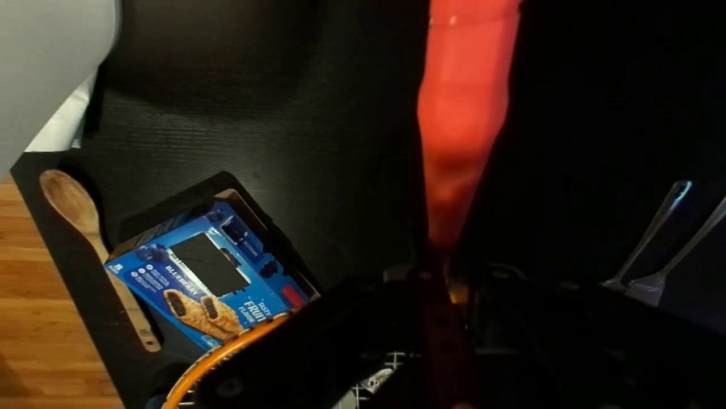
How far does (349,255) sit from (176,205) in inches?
8.35

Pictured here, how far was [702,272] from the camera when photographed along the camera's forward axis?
0.558 m

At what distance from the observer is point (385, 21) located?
37.1cm

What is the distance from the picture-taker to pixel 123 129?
42.3 cm

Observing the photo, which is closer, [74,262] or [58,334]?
[74,262]

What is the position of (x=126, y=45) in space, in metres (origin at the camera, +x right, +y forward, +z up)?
(-0.216, 0.378, 0.147)

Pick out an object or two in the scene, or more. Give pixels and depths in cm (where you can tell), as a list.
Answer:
- wooden spoon (74, 201): 45.6 cm
- handle (468, 85)

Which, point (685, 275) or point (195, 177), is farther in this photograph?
point (685, 275)

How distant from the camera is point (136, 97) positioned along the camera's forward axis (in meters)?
0.405

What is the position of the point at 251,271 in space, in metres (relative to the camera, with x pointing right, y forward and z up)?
(-0.131, 0.481, -0.074)

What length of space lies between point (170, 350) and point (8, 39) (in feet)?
1.667

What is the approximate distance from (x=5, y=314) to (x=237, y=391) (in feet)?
6.955

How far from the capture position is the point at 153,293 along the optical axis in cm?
49.3

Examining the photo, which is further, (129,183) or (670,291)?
(670,291)

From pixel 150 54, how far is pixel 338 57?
0.567 feet

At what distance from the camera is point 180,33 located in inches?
14.71

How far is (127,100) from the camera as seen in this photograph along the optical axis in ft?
1.336

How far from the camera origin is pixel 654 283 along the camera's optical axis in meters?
0.566
